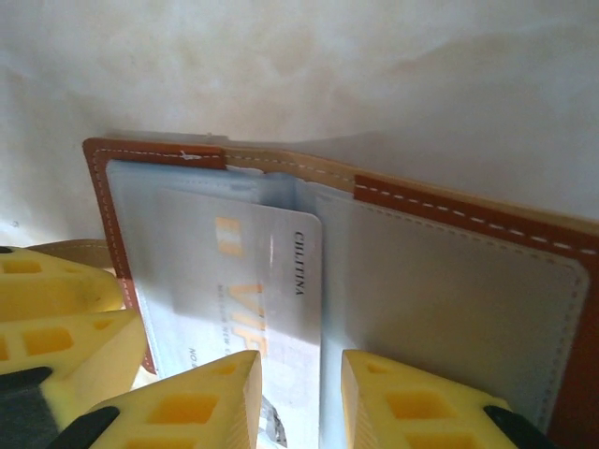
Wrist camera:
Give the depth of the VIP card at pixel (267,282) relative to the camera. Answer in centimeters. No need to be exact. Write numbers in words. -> ten centimetres
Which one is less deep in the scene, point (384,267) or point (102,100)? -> point (384,267)
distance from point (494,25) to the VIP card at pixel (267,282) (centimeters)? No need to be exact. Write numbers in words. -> eight centimetres
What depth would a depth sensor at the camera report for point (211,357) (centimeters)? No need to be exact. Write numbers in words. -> thirteen centimetres
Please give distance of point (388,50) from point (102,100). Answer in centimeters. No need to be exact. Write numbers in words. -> nine centimetres
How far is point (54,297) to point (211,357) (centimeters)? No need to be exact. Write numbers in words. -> five centimetres
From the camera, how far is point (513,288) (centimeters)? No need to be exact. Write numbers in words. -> seven centimetres
